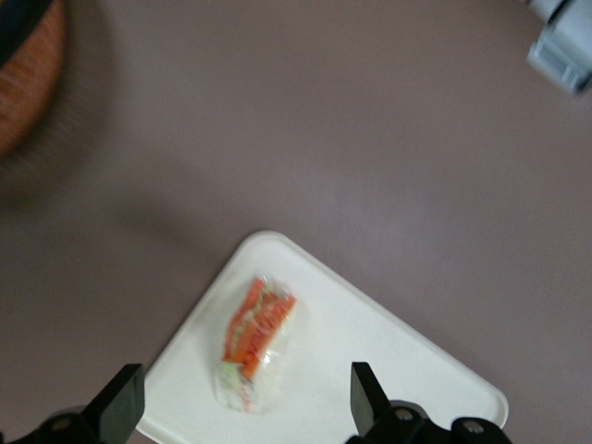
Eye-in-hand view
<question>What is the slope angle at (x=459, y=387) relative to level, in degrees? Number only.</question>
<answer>1</answer>
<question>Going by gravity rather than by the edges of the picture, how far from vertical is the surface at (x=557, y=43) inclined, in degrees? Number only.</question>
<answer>32</answer>
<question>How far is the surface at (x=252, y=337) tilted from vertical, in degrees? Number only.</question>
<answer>66</answer>
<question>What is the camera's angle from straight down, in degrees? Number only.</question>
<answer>6</answer>
